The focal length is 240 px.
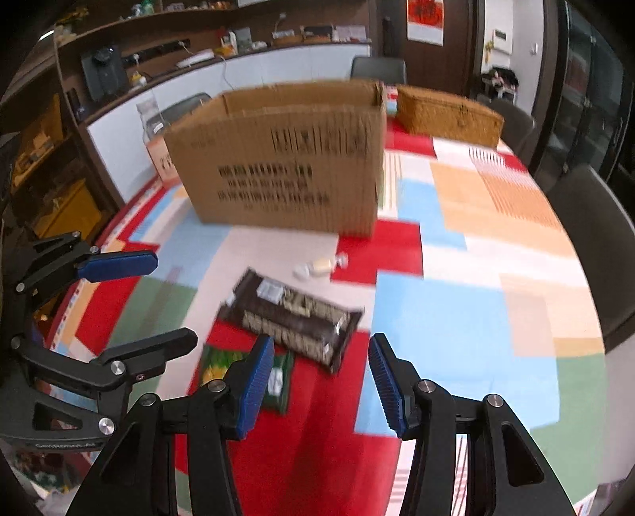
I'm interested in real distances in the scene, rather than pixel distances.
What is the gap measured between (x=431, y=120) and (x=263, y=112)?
17.28 inches

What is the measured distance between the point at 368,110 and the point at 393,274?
159 mm

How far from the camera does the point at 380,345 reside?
0.105 m

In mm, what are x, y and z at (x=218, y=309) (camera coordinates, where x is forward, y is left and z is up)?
(226, 102, -36)

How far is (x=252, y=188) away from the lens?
0.243 metres

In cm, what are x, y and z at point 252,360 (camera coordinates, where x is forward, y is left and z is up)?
(9.6, 2.9, -3.7)

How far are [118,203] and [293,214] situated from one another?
107.2cm

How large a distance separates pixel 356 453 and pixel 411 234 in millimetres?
239

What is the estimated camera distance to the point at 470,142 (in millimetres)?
445

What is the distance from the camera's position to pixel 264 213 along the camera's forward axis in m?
0.274

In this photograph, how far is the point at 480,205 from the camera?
30.8 centimetres

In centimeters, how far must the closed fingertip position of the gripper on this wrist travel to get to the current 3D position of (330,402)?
8.1

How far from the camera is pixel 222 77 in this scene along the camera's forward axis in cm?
111.1

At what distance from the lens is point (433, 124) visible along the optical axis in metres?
0.431

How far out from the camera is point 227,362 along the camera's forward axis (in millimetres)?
191

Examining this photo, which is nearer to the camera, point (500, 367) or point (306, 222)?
point (500, 367)

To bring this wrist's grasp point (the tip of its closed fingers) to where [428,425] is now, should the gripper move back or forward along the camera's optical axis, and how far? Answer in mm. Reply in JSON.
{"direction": "back", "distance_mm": 72}

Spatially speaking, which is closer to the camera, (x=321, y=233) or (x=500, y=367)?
(x=500, y=367)

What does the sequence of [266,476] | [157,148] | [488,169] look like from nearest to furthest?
[266,476]
[157,148]
[488,169]

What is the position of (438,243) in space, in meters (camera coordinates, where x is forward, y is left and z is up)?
(0.267, -0.139, 0.035)

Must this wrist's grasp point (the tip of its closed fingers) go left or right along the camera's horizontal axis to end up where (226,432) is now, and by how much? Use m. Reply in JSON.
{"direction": "left", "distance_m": 0.031}

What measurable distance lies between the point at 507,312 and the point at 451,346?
3.35 inches

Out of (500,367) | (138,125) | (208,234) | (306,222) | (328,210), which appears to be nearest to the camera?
(500,367)

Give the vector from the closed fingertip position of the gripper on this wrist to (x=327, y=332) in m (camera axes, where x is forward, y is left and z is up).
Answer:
(0.069, -0.004, -0.012)

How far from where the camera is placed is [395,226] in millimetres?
287

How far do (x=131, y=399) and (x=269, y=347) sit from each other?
20.7 centimetres

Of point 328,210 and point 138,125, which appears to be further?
point 138,125
